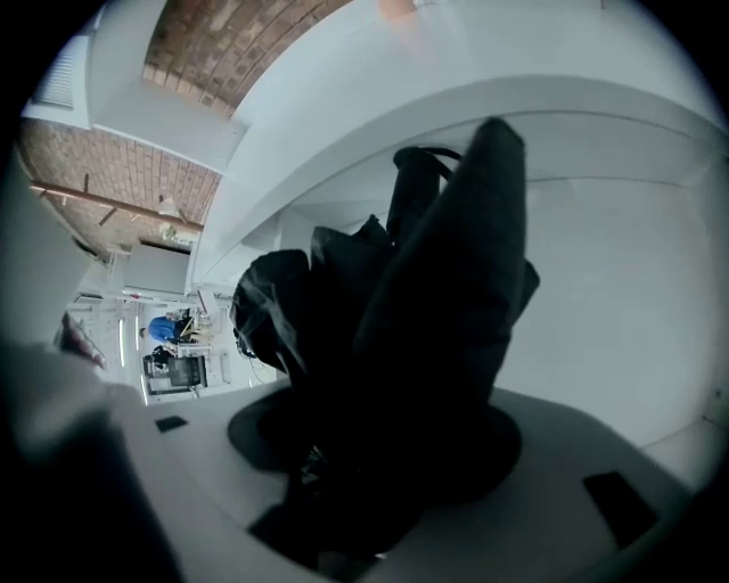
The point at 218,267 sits 24.8 cm from the camera.
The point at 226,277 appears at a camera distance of 34.7 cm.
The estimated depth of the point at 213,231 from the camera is 16.8 cm.
